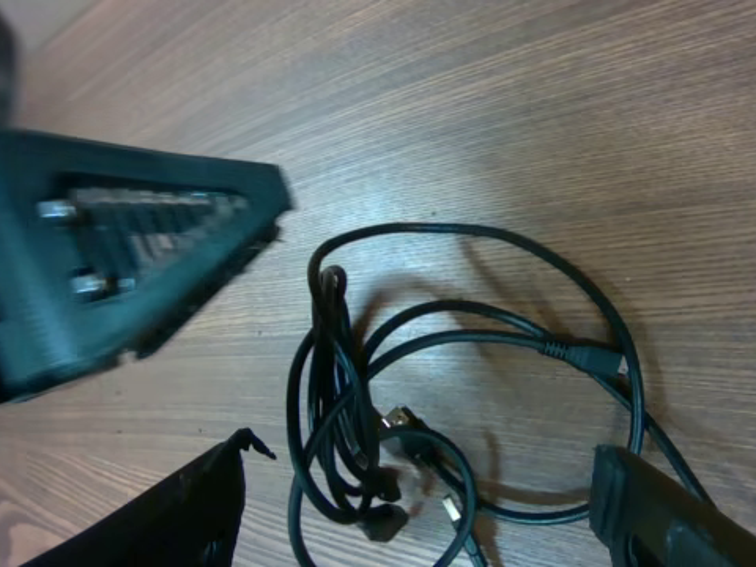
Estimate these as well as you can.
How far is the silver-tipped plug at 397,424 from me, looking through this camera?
approximately 30.1 cm

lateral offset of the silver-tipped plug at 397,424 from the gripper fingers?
1.7 cm to the left

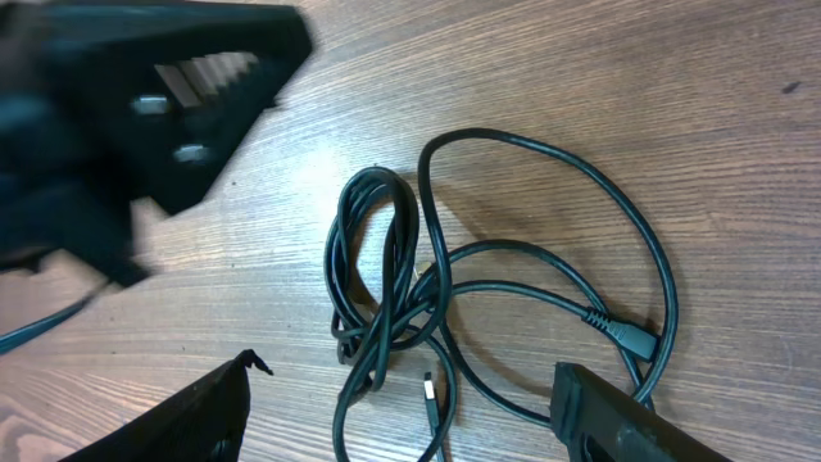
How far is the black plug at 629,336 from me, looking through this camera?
approximately 20.8 cm

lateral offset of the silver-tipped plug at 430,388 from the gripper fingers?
1.5 cm to the right

